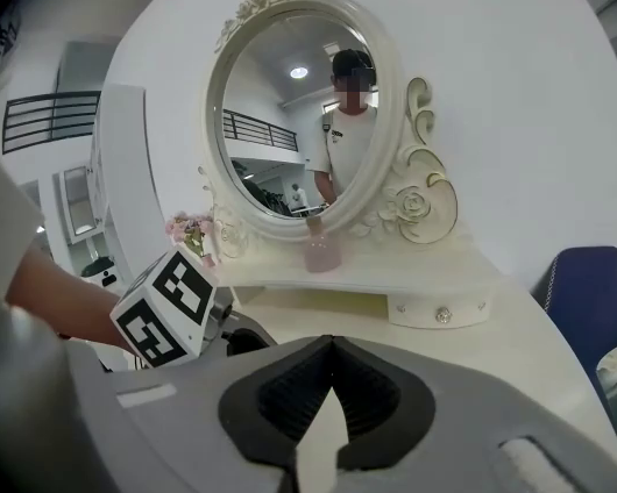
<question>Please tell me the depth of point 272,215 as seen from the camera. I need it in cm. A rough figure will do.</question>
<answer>approximately 46 centimeters</answer>
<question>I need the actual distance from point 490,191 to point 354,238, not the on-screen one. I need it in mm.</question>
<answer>approximately 290 millimeters</answer>
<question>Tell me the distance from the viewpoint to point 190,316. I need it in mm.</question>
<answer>approximately 118 millimeters</answer>
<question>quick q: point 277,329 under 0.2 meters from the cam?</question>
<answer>no</answer>
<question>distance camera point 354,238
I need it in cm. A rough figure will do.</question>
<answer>approximately 36 centimeters</answer>
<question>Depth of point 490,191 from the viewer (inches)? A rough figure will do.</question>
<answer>approximately 8 inches</answer>
